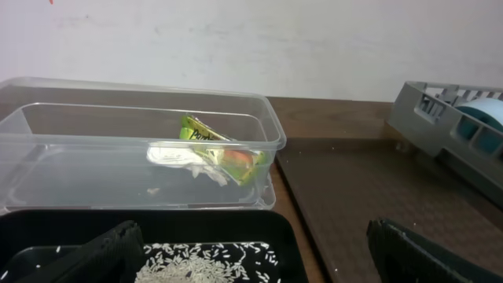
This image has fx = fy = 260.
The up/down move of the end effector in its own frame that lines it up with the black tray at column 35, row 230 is 10cm down.
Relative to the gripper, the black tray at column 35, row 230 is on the left.
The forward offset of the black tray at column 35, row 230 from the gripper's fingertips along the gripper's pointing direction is 10cm.
